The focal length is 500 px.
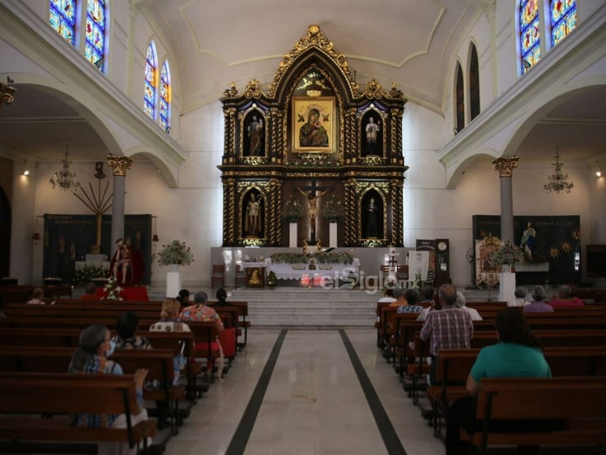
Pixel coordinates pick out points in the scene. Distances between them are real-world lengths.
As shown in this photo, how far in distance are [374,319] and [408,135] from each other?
1091 cm

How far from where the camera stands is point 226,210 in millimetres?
20719

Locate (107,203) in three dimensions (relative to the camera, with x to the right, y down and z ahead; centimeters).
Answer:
(-780, -97, 2032)

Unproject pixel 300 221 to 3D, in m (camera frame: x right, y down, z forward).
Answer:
(-0.11, -0.27, 21.12)

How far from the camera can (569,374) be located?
4786mm

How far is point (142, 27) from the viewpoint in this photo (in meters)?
16.2

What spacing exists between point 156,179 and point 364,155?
8728 mm

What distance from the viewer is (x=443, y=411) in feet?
15.2

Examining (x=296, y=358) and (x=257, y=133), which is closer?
(x=296, y=358)

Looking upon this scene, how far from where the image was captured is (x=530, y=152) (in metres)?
18.9

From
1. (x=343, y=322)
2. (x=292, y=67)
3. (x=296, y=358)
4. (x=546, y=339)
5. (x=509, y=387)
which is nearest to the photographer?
(x=509, y=387)

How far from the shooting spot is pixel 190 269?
67.5 ft

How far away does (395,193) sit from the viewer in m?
20.8

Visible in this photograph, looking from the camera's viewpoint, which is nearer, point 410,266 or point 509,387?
point 509,387

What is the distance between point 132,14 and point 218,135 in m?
6.95

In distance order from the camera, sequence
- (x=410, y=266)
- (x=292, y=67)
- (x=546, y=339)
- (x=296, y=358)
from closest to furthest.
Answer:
(x=546, y=339), (x=296, y=358), (x=410, y=266), (x=292, y=67)

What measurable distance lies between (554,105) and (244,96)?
13.0 meters

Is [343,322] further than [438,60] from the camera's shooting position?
No

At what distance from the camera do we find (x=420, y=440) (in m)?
4.76

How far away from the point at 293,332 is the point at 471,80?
11218 millimetres

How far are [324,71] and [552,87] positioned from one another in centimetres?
1196

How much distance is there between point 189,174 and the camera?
2125cm

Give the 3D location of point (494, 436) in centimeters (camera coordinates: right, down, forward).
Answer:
(124, 135, 322)
